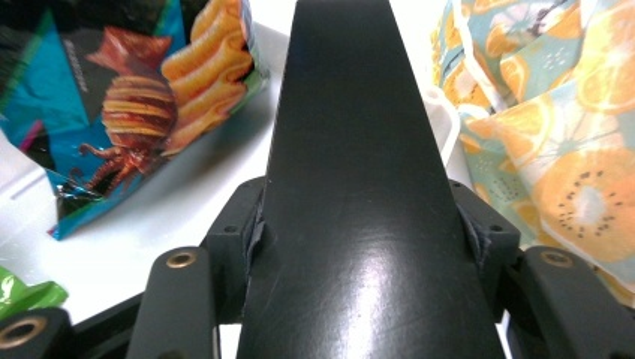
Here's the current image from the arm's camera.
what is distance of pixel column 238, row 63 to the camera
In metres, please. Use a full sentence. Pixel column 238, row 63 appears at a camera distance of 0.168 metres.
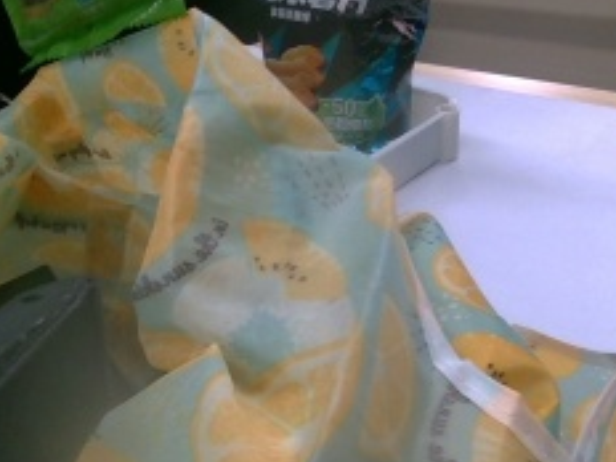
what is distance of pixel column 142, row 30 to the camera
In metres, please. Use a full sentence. Pixel column 142, row 30 appears at a camera distance of 0.227 metres.
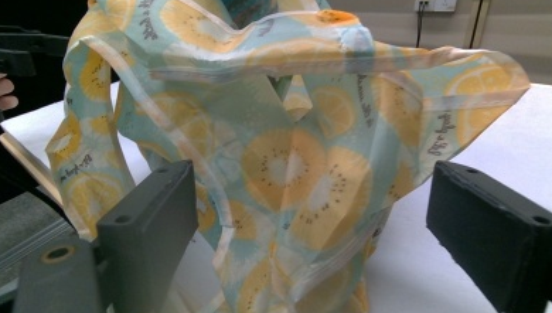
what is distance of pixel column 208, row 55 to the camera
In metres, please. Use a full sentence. Pixel column 208, row 55 appears at a camera distance of 0.106 metres.
